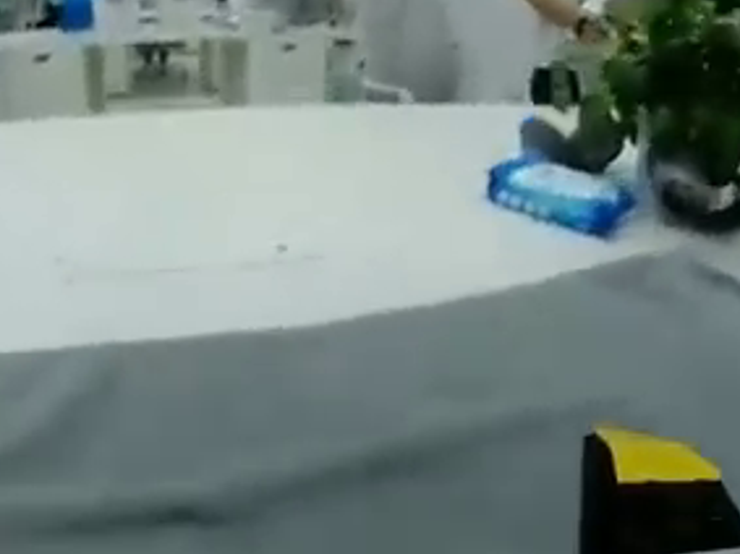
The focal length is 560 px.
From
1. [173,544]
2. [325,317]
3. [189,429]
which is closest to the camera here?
[173,544]

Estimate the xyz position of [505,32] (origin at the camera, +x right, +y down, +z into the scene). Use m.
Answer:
(0.844, -1.381, 2.963)

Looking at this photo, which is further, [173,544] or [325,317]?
[325,317]

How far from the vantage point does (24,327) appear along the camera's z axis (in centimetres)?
34.5

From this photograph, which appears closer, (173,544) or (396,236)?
(173,544)

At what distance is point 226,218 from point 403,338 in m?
0.252

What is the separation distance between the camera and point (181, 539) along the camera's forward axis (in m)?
0.229

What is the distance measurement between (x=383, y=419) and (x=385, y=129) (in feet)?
2.328

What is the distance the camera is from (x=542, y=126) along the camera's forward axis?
2.284ft

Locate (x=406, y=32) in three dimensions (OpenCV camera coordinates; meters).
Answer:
(0.193, -1.072, 2.306)

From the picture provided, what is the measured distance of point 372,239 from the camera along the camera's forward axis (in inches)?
21.32

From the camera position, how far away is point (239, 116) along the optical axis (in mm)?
958

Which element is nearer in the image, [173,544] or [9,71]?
[173,544]

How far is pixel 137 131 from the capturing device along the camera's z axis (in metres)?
0.820

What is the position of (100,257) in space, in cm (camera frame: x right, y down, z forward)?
(-23.7, -1.4, 45.2)

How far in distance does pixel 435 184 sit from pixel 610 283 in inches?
11.14

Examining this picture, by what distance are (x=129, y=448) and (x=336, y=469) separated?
11.2 centimetres

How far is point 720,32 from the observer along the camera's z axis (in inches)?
19.97

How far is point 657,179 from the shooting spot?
0.615m

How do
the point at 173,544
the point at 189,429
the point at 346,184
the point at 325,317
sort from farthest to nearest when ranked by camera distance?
1. the point at 346,184
2. the point at 325,317
3. the point at 189,429
4. the point at 173,544

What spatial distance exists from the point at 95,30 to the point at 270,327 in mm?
2940

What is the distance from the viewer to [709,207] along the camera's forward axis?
581 millimetres
